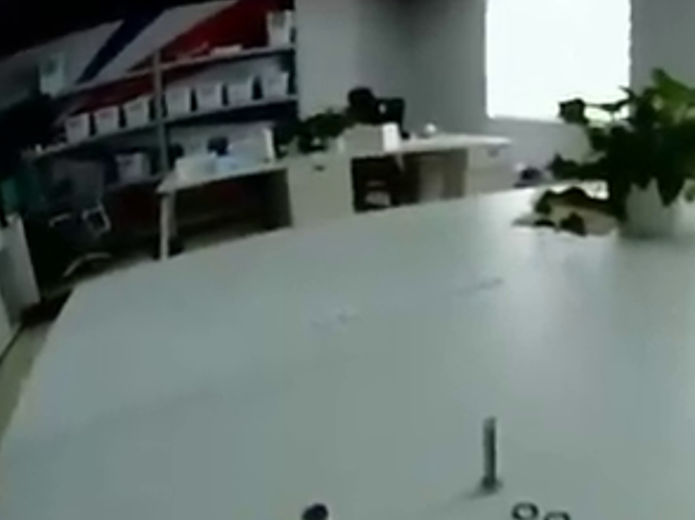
Operator: Camera distance of the thin threaded stud at x=490, y=455? In meters, please. Digits only.
Robot: 0.32
Operator: Camera-to-white table at x=393, y=365 range? In meters, please. Digits only.
Robot: 0.53
Operator: Checking: how far is the surface at x=72, y=161 from my camera right now? In meters, please. Digits only.
Robot: 4.74
Operator: For the surface at x=277, y=504 and the surface at x=603, y=121, which is farther from the camera?
Robot: surface at x=603, y=121
Operator: In this image, is the surface at x=386, y=36 over 4.2 m away from the camera? Reply YES or NO.
Robot: YES.
Operator: What's the range from the camera to the surface at x=393, y=147? In meters, please. Digits only.
Robot: 3.24
